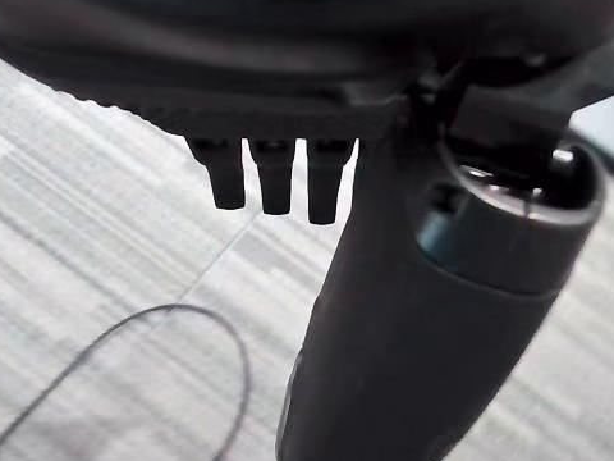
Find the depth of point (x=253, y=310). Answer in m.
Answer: 0.658 meters.
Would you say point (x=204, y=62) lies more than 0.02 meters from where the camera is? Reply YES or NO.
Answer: YES
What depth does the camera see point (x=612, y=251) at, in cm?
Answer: 97.3 centimeters from the camera.
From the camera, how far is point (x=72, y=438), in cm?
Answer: The camera is 50.6 centimeters from point (x=72, y=438).
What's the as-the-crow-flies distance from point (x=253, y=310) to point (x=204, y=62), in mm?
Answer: Roughly 638 millimeters.
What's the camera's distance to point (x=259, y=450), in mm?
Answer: 552 millimeters or so.
